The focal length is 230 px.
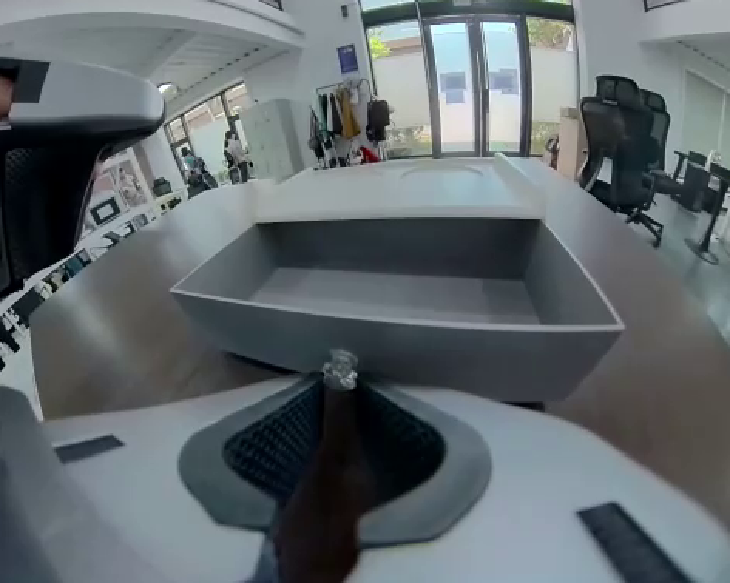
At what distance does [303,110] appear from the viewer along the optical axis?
332.8 cm

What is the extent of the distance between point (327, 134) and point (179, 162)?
4.785 metres

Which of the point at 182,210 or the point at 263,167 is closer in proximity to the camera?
the point at 182,210

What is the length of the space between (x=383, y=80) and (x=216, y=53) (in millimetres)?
2912

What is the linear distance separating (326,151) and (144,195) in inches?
110.72

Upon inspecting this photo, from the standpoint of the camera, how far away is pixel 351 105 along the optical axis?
292.8 cm

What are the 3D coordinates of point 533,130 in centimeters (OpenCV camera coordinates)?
(300.4, -263.0, 298.3)

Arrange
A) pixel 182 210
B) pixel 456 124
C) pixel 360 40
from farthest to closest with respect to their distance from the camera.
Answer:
pixel 456 124 > pixel 360 40 > pixel 182 210

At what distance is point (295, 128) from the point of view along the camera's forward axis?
3591 mm

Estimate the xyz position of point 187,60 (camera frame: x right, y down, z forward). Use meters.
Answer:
(-2.723, -3.531, 1.893)

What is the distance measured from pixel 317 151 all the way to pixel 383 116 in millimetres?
1331

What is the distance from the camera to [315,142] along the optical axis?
3.444m

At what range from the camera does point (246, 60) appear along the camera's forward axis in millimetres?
2665

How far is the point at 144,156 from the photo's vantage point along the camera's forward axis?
4.174m

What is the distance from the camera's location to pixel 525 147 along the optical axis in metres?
3.219

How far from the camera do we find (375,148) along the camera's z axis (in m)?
3.527

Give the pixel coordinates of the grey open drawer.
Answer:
(397, 298)

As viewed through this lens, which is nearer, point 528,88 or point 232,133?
point 528,88
